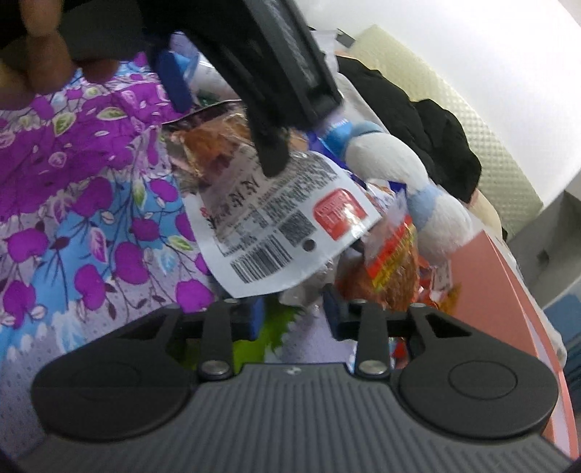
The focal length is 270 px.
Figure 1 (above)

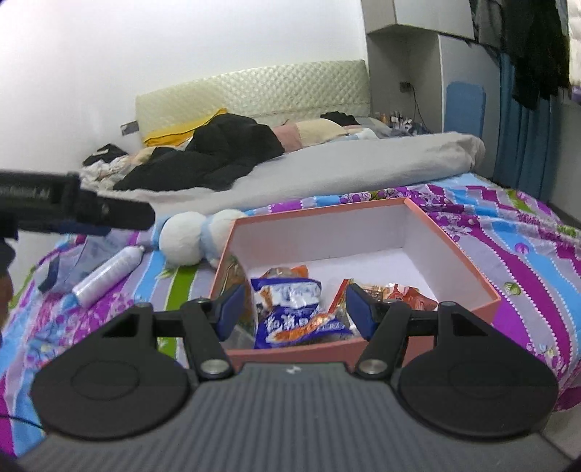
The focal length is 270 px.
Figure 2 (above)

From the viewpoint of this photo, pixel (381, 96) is 1947 mm away.
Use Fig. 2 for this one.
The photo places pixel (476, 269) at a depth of 278 mm.
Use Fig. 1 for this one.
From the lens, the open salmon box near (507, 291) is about 146 mm away.
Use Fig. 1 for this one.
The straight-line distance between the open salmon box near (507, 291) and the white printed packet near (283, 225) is 170 mm.
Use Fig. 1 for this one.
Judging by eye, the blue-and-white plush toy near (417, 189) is 335 mm from the camera.
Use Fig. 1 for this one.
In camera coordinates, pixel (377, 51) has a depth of 1508 mm.
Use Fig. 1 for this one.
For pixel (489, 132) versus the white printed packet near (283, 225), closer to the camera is the white printed packet near (283, 225).
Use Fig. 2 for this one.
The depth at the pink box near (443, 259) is 369 mm.
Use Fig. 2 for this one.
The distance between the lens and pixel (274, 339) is 306 mm.
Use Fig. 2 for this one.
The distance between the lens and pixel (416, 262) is 479 mm.
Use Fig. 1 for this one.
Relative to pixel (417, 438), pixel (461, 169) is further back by 699 mm.
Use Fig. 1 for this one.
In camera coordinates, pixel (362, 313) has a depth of 87 mm.
